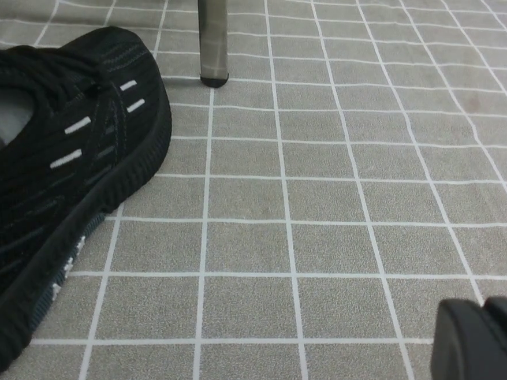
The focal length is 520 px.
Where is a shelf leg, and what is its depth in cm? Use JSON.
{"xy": [213, 40], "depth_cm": 37.6}
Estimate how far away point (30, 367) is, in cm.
22.0
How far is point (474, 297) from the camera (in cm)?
26.0
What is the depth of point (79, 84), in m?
0.262
